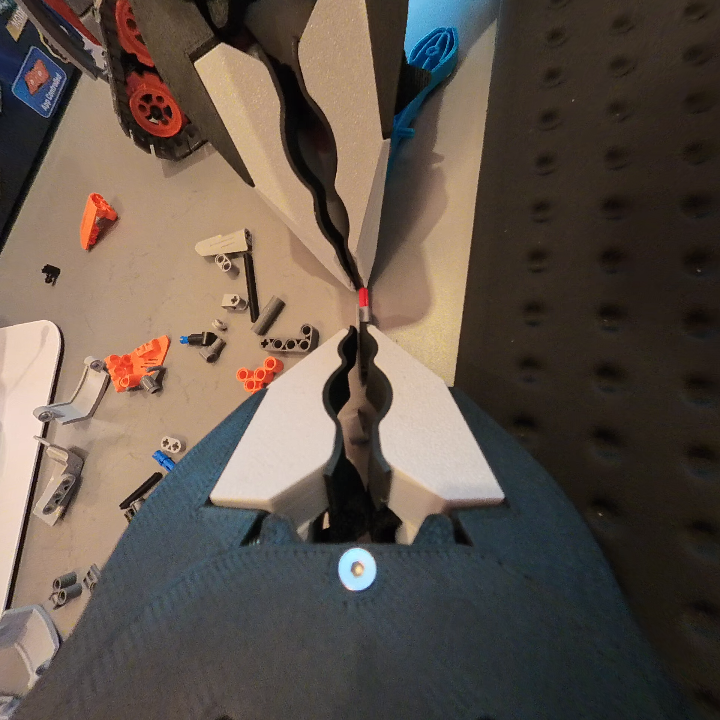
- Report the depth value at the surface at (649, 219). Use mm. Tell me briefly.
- It's 108 millimetres away.
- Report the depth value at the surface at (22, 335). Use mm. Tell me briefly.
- It's 244 millimetres away.
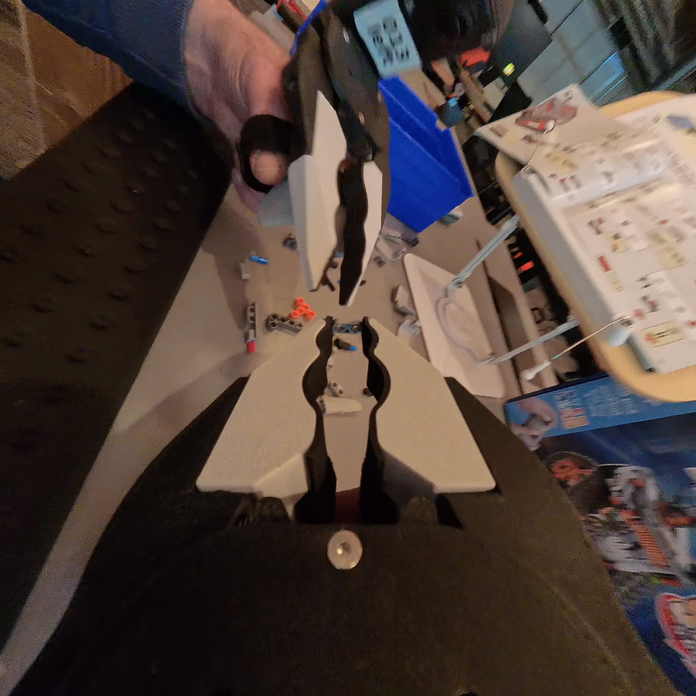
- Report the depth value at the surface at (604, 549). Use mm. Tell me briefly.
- It's 281 millimetres away.
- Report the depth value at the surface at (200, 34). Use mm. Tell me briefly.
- It's 189 millimetres away.
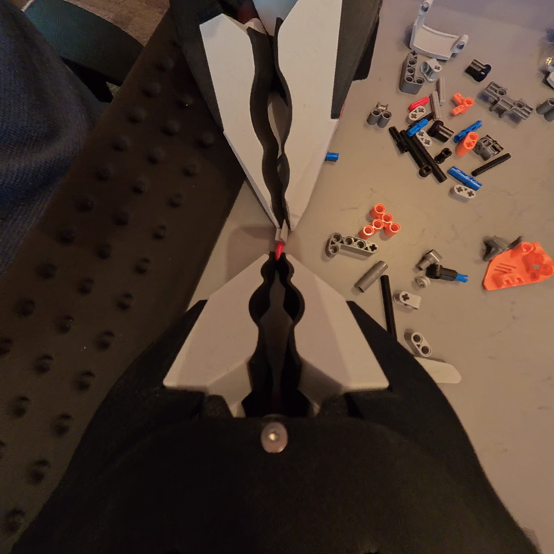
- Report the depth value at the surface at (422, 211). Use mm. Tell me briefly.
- It's 165 millimetres away.
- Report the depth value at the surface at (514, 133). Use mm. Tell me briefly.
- It's 178 millimetres away.
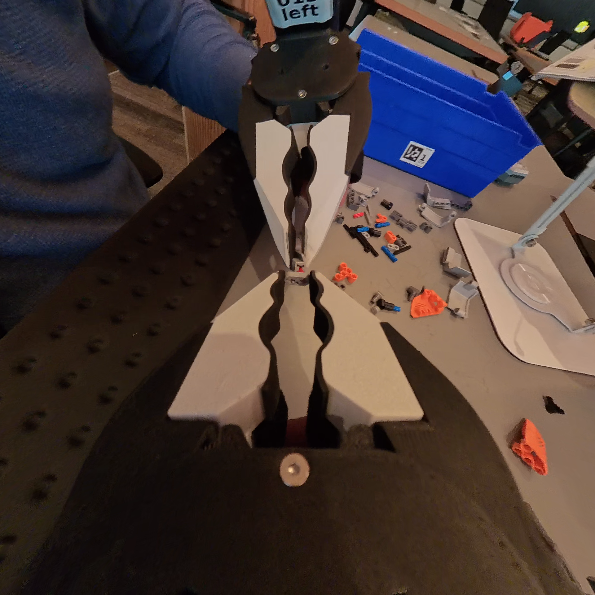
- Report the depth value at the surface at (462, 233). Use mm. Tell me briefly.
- It's 359 millimetres away.
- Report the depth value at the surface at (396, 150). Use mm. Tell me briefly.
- It's 391 millimetres away.
